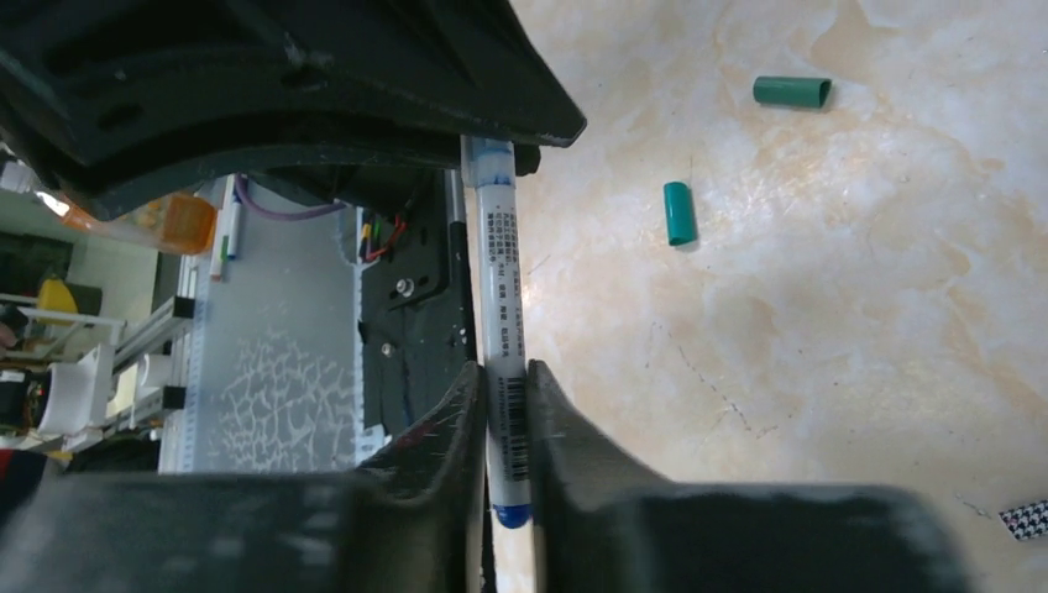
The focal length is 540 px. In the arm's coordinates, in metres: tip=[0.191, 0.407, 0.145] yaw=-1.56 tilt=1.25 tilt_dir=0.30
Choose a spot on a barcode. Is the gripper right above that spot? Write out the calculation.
Barcode: pixel (514, 383)
Going straight down, the gripper lands at: (696, 404)
Error right in the image: about 0.006 m, after correcting for the viewing angle (in raw pixels, the point is left of the landing spot)
Error up in the image: about -0.003 m
Image right, in the arm's axes = (cos(yaw), sin(yaw)) = (cos(-1.56), sin(-1.56)) = (0.011, -1.000)
Image up, in the arm's axes = (-sin(yaw), cos(yaw)) = (1.000, 0.011)
Move = error right * image right + error up * image up = 0.006 * (0.011, -1.000) + (-0.003) * (1.000, 0.011) = (-0.003, -0.006) m
New position = tip + move = (0.191, 0.407) + (-0.003, -0.006) = (0.188, 0.401) m
Distance to move = sqrt((-0.003)^2 + (-0.006)^2) = 0.007 m
Lined up (within 0.02 m)? 0.007 < 0.02, so yes
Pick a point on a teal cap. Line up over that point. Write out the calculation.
Teal cap: pixel (682, 231)
Going straight down, the gripper lands at: (696, 404)
Error right in the image: about 0.004 m
Error up in the image: about 0.082 m
Image right, in the arm's axes = (cos(yaw), sin(yaw)) = (cos(-1.56), sin(-1.56)) = (0.011, -1.000)
Image up, in the arm's axes = (-sin(yaw), cos(yaw)) = (1.000, 0.011)
Move = error right * image right + error up * image up = 0.004 * (0.011, -1.000) + 0.082 * (1.000, 0.011) = (0.082, -0.003) m
New position = tip + move = (0.191, 0.407) + (0.082, -0.003) = (0.273, 0.404) m
Distance to move = sqrt(0.082^2 + (-0.003)^2) = 0.082 m
Lined up to begin with (within 0.02 m)? 0.082 >= 0.02, so no
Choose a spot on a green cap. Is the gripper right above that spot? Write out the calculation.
Green cap: pixel (787, 92)
Going straight down, the gripper lands at: (696, 404)
Error right in the image: about 0.059 m
Error up in the image: about 0.134 m
Image right, in the arm's axes = (cos(yaw), sin(yaw)) = (cos(-1.56), sin(-1.56)) = (0.011, -1.000)
Image up, in the arm's axes = (-sin(yaw), cos(yaw)) = (1.000, 0.011)
Move = error right * image right + error up * image up = 0.059 * (0.011, -1.000) + 0.134 * (1.000, 0.011) = (0.135, -0.058) m
New position = tip + move = (0.191, 0.407) + (0.135, -0.058) = (0.326, 0.349) m
Distance to move = sqrt(0.135^2 + (-0.058)^2) = 0.147 m
Lined up (within 0.02 m)? 0.147 >= 0.02, so no
